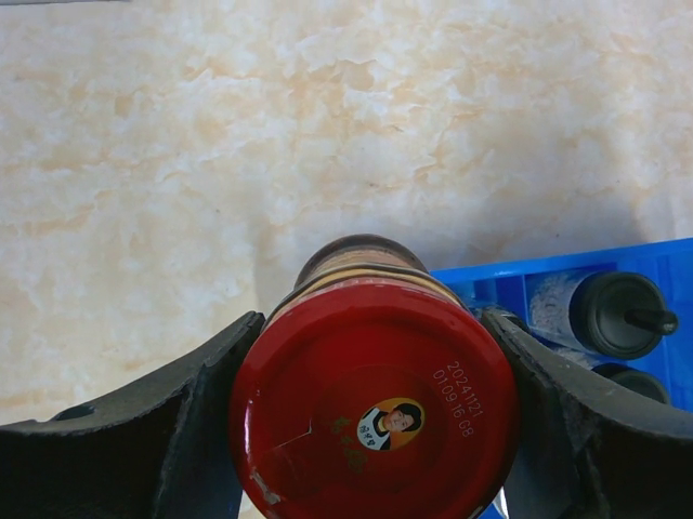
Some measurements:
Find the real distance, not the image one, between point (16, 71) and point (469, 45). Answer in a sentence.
Measured point to point, point (16, 71) and point (469, 45) are 15.3 inches apart.

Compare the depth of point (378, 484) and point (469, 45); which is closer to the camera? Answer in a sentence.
Comparing point (378, 484) with point (469, 45), the nearer to the camera is point (378, 484).

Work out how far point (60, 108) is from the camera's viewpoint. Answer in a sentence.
The distance from the camera to point (60, 108) comes out to 15.8 inches.

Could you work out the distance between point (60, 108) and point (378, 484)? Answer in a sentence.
As the crow flies, point (60, 108) to point (378, 484) is 16.8 inches.

